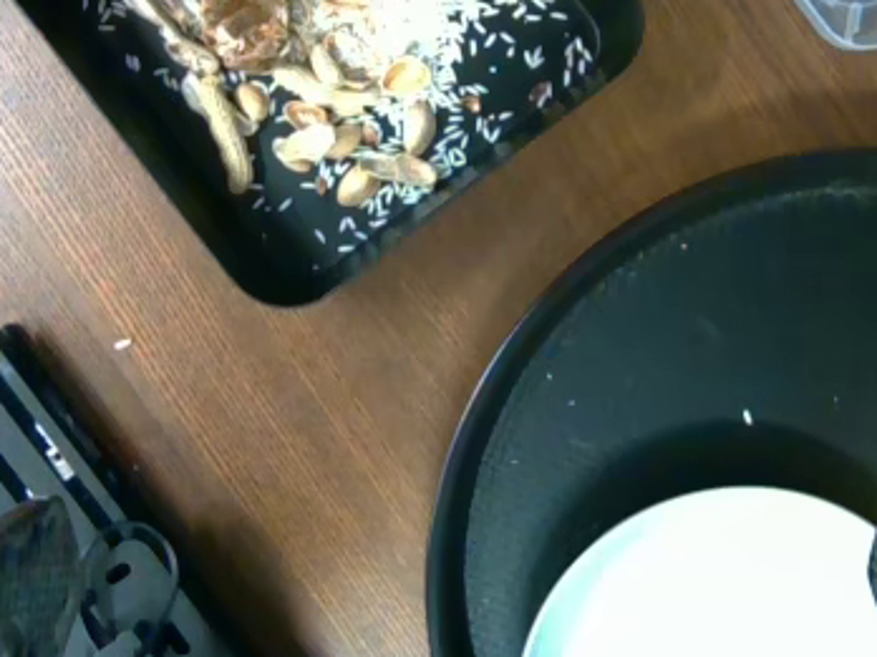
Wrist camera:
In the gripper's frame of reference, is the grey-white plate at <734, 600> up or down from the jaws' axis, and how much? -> Down: 22.4 cm.
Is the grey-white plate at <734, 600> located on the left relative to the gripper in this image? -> No.
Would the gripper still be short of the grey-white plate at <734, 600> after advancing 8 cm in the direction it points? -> Yes.
